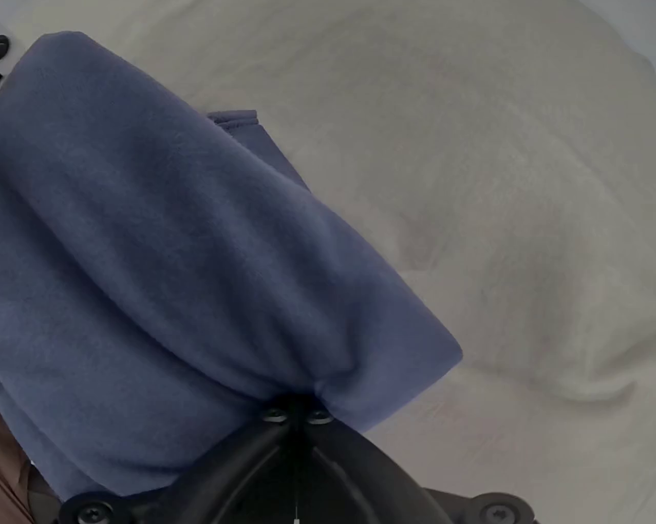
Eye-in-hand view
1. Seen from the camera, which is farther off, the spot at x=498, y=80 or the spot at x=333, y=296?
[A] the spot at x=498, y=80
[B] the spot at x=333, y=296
A
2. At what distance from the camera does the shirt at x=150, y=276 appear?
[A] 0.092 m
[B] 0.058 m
A
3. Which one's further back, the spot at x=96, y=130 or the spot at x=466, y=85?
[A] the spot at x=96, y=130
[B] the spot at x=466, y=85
B
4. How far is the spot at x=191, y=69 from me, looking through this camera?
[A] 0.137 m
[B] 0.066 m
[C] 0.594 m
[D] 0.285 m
A
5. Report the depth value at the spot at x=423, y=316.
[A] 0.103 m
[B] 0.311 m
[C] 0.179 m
A
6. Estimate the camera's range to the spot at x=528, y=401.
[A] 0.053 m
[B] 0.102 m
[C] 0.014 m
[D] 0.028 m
B
